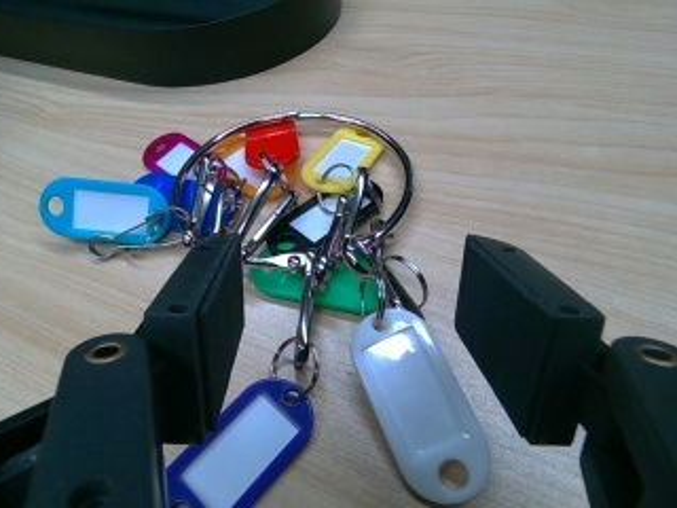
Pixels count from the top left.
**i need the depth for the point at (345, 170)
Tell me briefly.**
It's roughly 17.5 centimeters from the lens.

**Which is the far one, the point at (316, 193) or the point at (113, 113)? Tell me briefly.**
I think the point at (113, 113).

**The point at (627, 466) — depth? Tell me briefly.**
The depth is 6.3 centimeters.

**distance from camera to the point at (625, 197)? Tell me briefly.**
The camera is 16.4 centimeters from the point at (625, 197).

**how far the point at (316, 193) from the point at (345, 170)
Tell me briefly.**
Just about 1.4 centimeters.

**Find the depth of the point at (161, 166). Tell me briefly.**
It's roughly 18.8 centimeters from the lens.

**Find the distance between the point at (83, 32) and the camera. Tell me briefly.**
About 22.5 centimeters.

